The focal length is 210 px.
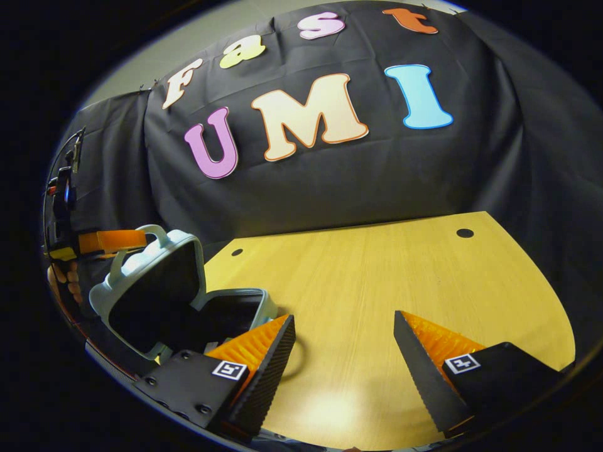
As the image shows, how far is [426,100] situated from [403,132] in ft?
0.532

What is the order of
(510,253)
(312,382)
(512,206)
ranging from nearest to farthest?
1. (312,382)
2. (510,253)
3. (512,206)

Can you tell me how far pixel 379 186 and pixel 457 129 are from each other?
0.368 m

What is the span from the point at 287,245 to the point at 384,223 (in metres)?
0.362

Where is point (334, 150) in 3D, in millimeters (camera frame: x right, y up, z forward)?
(97, 275, 600)

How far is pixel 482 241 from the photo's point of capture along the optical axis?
0.390 metres

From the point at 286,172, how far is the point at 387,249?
44.4 centimetres

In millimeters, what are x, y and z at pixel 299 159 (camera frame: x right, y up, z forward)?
(-12, 254, 649)

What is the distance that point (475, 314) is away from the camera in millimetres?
231

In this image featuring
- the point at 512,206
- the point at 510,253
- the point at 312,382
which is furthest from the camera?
the point at 512,206

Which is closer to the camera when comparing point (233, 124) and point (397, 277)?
point (397, 277)

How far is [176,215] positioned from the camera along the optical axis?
0.951m

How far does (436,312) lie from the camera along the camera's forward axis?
28.2 cm

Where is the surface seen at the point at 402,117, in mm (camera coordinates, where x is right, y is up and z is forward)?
(295, 396, 482)

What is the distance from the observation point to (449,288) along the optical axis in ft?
1.048

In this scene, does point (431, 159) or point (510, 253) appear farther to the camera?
point (431, 159)

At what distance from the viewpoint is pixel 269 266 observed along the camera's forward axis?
0.637 m

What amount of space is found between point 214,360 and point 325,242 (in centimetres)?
62.0

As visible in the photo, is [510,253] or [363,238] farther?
[363,238]

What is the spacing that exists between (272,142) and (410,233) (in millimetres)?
580

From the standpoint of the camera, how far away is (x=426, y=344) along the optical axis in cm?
7.7

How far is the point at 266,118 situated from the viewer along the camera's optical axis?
0.610 m

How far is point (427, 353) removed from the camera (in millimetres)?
68
